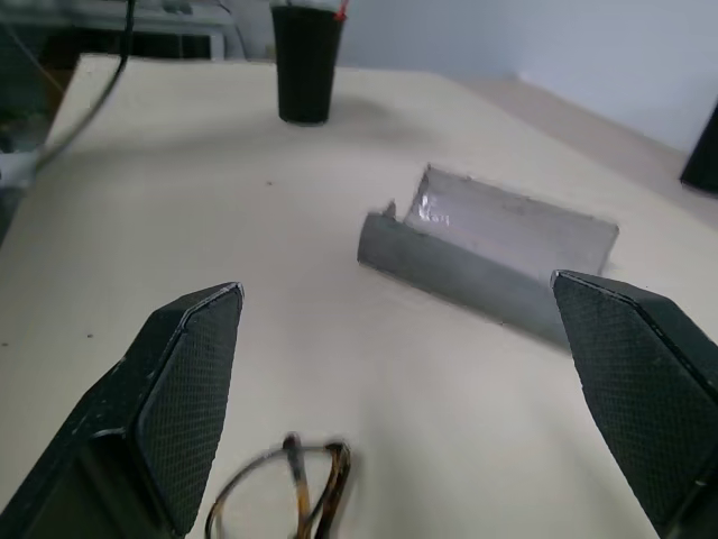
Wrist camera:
Question: how far away is pixel (429, 317) from the camera in this shot
Answer: roughly 0.265 meters

Question: Is pixel (672, 511) in front of pixel (477, 331), as seen from the camera? (yes/no)
Answer: yes

Question: How much more distant than pixel (164, 504) is pixel (357, 453)?
Answer: roughly 0.125 meters

Question: For the log: distance between pixel (672, 511) and pixel (429, 317)?
Answer: roughly 0.201 meters

Question: i need the depth for pixel (294, 76)
Answer: roughly 0.470 meters

